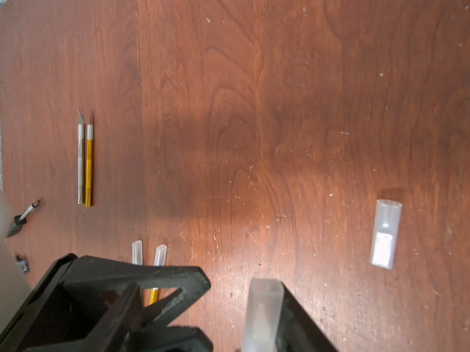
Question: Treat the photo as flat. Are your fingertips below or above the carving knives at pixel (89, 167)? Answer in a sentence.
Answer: The fingertips appear below the carving knives at pixel (89, 167) in the photo.

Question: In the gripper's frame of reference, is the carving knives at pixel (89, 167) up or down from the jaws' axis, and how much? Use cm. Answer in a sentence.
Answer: It's 6.3cm down.

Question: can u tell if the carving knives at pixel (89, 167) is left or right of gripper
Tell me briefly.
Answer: Looks like left.

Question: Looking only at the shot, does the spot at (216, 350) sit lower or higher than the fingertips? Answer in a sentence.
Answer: In the shot, the spot at (216, 350) appears lower than the fingertips.

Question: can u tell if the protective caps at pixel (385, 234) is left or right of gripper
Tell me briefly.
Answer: Looks like right.

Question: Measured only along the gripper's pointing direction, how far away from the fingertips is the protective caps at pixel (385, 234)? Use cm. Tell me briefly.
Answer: Close to 4.9cm.

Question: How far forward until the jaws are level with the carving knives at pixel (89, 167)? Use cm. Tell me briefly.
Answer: About 23.4cm along the axis.

